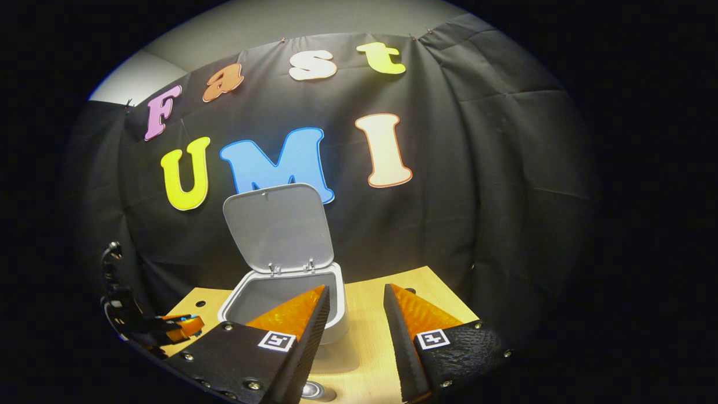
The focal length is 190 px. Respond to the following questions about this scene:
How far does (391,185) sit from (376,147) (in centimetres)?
15.5

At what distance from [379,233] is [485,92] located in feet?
2.649

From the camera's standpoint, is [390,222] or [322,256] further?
[390,222]

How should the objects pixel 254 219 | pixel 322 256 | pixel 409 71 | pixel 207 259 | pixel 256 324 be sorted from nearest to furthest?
1. pixel 256 324
2. pixel 254 219
3. pixel 322 256
4. pixel 207 259
5. pixel 409 71

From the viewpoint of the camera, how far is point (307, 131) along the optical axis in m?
0.553

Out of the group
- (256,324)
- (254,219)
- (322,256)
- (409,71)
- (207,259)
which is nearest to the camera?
(256,324)

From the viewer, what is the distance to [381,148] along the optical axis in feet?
2.023

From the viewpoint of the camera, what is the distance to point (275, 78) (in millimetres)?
502

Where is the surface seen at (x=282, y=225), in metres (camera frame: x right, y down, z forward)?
(-0.136, 0.047, 0.313)

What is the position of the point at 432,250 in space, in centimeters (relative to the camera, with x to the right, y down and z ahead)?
(31.2, 23.0, 72.1)

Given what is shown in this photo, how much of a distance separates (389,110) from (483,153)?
41.7cm

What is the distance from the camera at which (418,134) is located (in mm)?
647

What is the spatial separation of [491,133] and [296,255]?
2.631 feet

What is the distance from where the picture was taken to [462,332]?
0.055 meters

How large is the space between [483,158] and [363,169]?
493 millimetres

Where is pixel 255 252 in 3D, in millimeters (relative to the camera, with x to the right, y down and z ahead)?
(-203, 111, 315)

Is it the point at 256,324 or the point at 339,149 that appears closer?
the point at 256,324

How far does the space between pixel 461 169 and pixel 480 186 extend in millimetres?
113

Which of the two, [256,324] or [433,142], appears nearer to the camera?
[256,324]

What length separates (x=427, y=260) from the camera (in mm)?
731

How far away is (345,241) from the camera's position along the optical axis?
640 millimetres

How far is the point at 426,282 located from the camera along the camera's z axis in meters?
0.622

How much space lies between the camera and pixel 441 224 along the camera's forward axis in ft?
2.287
